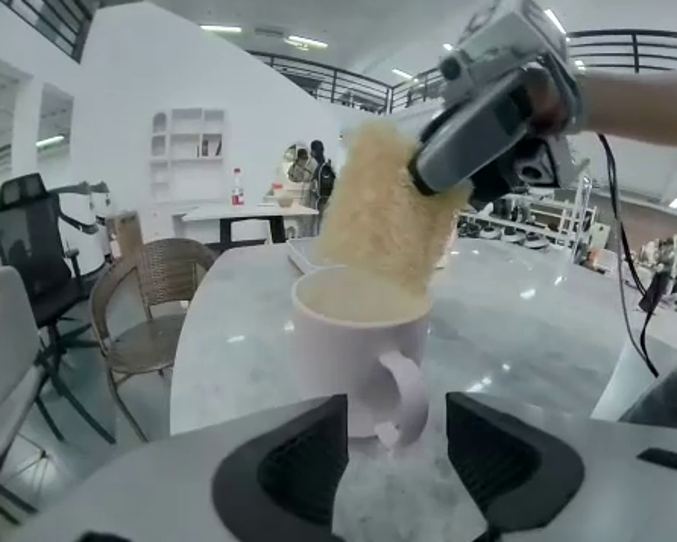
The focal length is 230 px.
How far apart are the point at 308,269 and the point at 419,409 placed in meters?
0.29

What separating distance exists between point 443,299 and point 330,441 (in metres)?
0.28

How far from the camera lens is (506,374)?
0.16 meters

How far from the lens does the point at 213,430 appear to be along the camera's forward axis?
0.07 metres

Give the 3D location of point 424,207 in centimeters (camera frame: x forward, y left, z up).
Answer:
(11.5, -4.5, 3.5)

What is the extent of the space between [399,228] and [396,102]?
240.82 inches

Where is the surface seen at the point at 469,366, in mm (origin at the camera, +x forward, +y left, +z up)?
(179, -119, -91)

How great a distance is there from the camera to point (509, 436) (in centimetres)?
5.0

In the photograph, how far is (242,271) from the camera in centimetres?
41.5

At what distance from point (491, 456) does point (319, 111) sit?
3906 millimetres

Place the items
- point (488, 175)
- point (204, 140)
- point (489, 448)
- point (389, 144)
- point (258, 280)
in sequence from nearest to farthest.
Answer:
point (489, 448)
point (389, 144)
point (488, 175)
point (258, 280)
point (204, 140)

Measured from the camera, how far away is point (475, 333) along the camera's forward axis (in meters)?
0.23

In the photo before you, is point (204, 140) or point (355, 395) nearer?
point (355, 395)

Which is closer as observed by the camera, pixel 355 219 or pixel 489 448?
pixel 489 448

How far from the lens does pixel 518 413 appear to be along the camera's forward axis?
59 mm

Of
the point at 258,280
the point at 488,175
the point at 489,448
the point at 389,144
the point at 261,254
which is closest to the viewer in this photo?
the point at 489,448

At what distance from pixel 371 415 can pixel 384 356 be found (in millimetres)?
41

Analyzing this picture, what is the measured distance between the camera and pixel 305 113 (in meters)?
3.03

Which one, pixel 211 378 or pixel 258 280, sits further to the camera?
pixel 258 280

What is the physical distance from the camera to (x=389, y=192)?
0.379ft

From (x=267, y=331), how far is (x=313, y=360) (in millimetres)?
137

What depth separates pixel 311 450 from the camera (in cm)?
7.8

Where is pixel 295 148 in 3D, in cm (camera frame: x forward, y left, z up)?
(311.9, 66.0, 171.5)
